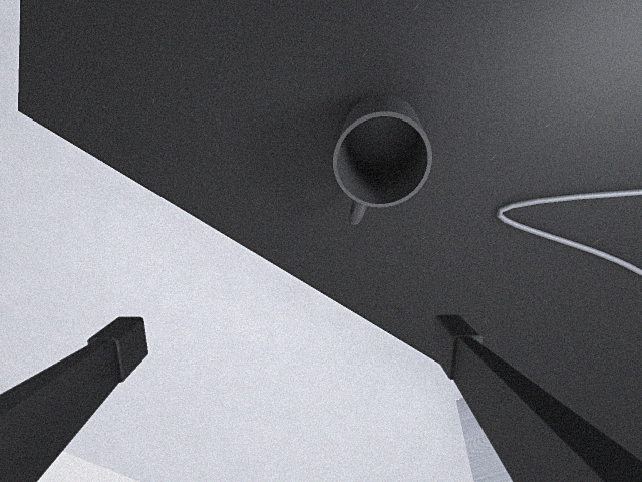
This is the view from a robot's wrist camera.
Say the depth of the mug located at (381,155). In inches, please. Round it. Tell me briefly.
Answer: The mug located at (381,155) sits 12 in from the camera.
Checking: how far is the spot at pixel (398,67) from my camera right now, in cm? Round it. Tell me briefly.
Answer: The spot at pixel (398,67) sits 26 cm from the camera.
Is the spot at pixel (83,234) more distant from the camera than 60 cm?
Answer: Yes.
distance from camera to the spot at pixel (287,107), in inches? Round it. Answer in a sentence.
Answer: Seen from the camera, the spot at pixel (287,107) lies at a depth of 12 in.
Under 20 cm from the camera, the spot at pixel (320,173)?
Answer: No.
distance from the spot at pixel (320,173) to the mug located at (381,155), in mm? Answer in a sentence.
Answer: Measured in 3D, the distance from the spot at pixel (320,173) to the mug located at (381,155) is 66 mm.
